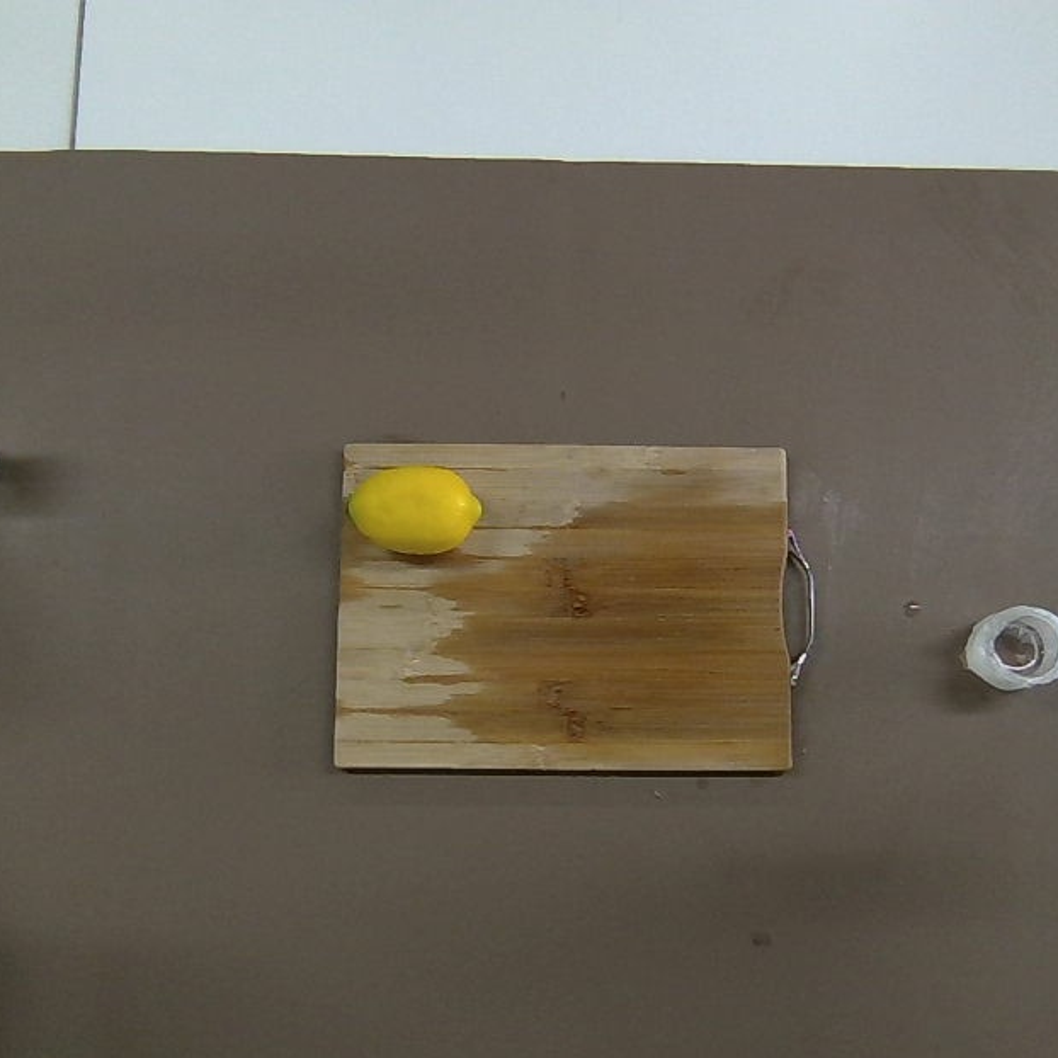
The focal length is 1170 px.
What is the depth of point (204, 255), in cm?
92.2
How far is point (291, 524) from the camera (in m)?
0.889
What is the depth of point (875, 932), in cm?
85.3
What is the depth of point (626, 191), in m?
0.929
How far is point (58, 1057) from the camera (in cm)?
82.5
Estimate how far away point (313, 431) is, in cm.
89.7
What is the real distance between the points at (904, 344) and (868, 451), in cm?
9.7
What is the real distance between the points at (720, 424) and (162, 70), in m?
0.533
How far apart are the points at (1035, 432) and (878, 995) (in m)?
0.442
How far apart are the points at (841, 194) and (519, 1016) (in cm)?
68.1
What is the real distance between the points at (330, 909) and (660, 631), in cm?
31.6
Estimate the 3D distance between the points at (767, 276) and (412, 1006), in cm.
62.1
